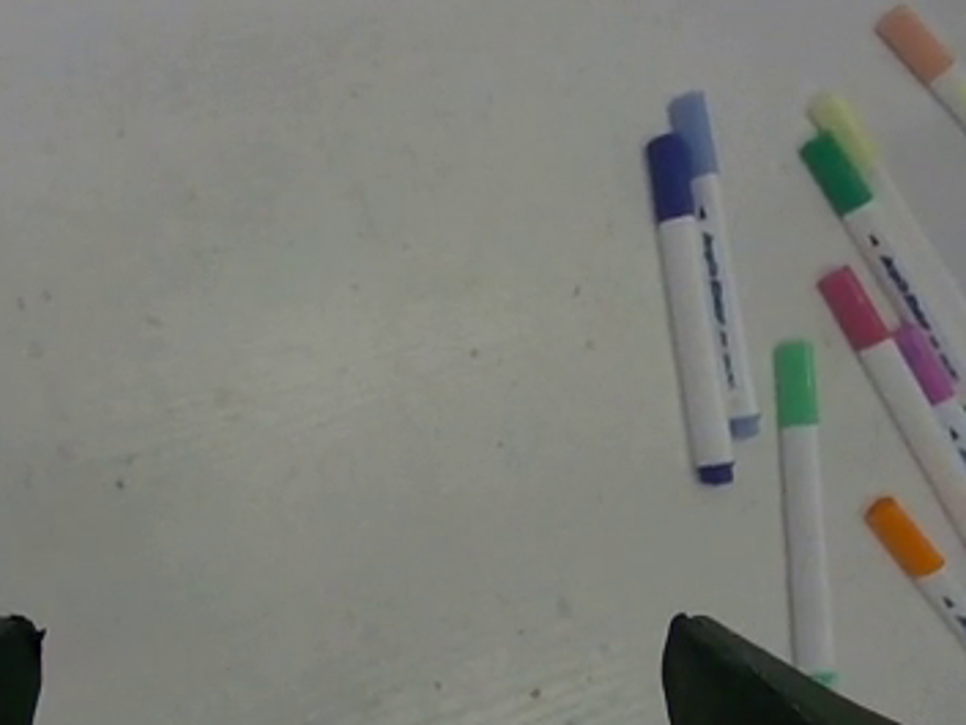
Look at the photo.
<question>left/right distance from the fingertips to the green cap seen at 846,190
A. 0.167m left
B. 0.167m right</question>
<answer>B</answer>
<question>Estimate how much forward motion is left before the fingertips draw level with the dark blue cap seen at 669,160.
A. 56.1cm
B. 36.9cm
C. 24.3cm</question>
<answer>C</answer>
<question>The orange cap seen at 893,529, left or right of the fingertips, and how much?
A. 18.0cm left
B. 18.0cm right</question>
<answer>B</answer>
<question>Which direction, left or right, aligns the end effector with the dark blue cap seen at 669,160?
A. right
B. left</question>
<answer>A</answer>
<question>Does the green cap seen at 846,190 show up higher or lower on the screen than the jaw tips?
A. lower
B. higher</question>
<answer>B</answer>
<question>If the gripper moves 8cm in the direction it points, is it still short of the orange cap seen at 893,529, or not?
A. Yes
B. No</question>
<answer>A</answer>
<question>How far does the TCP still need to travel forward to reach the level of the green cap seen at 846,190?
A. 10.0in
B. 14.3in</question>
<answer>A</answer>
